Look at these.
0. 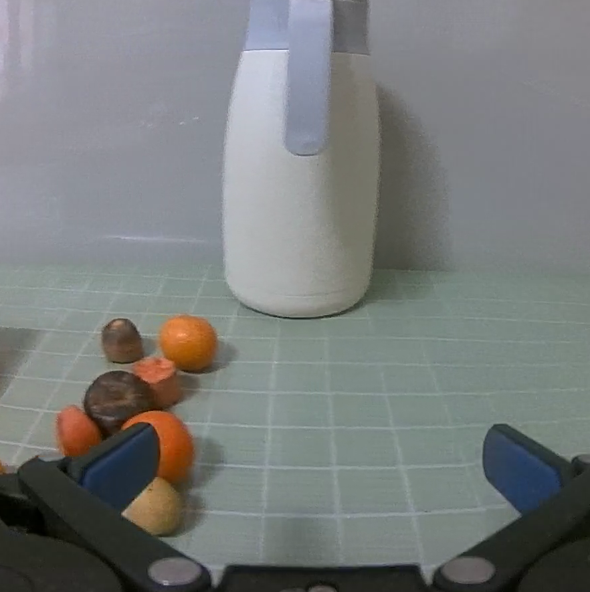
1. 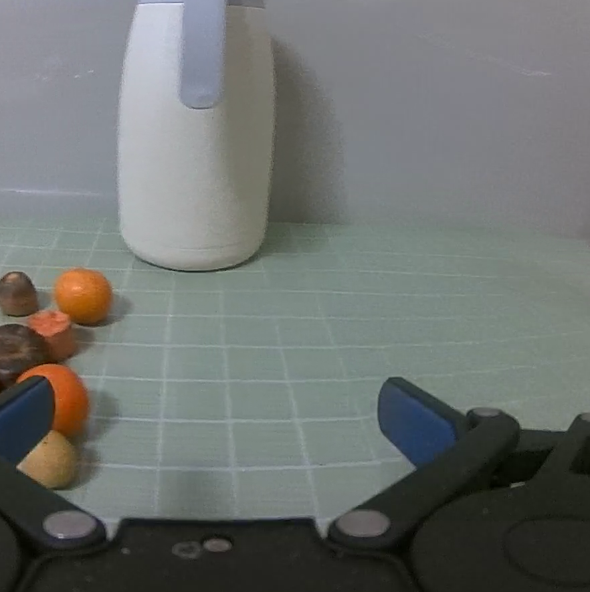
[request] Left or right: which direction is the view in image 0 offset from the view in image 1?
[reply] left
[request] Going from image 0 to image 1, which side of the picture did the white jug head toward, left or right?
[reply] left
